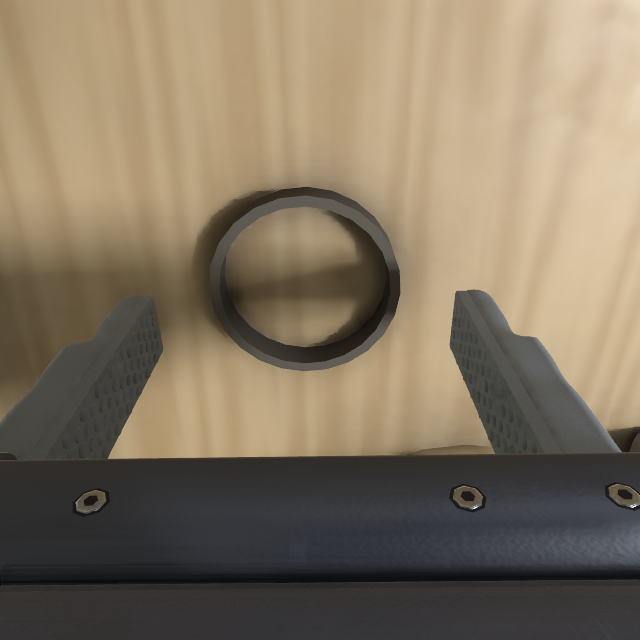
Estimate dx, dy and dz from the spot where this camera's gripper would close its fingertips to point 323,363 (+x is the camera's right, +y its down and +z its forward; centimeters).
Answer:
(0.6, 1.7, 3.7)

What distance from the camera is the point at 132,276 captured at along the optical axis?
0.646ft

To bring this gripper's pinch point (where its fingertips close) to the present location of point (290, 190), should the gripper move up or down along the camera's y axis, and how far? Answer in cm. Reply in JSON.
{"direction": "up", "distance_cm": 4.5}

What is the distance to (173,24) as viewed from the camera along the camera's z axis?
0.519 feet

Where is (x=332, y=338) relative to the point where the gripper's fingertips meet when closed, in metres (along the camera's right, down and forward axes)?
(0.010, 0.007, 0.045)

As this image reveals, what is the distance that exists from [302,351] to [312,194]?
0.213 feet

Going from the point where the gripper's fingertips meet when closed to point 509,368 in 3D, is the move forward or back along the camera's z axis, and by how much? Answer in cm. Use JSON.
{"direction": "back", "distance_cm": 4.4}

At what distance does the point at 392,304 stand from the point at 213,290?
0.065m

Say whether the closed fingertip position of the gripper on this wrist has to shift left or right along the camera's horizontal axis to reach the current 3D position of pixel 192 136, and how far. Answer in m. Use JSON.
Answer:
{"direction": "left", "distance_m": 0.038}

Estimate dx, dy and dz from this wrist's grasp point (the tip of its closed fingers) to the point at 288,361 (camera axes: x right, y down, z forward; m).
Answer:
(-0.007, 0.016, 0.036)

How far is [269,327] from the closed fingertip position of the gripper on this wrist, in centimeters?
4.6

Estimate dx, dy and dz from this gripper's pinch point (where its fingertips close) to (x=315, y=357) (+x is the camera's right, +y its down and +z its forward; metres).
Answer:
(0.003, 0.014, 0.039)

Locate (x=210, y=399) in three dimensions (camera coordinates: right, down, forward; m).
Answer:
(-0.047, 0.034, 0.223)

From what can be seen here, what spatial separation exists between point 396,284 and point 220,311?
0.065 meters

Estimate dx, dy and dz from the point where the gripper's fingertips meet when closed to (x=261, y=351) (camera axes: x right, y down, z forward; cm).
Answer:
(-1.8, 1.2, 3.4)

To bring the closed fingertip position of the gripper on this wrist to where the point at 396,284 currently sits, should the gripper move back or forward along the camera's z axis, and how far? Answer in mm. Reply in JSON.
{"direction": "forward", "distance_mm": 21}

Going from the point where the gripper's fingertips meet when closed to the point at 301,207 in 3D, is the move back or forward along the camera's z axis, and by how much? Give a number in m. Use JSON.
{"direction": "forward", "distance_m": 0.021}

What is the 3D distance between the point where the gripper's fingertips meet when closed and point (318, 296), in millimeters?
38

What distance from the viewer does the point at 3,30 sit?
15.9 centimetres

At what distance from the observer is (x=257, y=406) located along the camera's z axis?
0.225m
